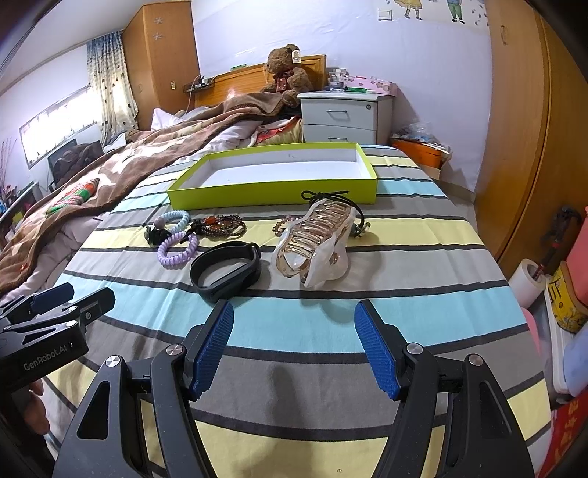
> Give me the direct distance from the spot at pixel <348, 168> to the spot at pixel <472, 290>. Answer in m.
0.257
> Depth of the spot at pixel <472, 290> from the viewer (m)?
0.148
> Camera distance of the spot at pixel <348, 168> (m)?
0.337
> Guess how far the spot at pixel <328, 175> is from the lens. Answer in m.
0.321
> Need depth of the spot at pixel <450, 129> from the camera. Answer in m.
0.959
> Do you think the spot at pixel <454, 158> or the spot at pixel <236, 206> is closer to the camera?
spot at pixel <236, 206>
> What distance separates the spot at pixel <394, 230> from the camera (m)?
0.218
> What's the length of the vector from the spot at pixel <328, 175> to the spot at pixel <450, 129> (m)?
1.242
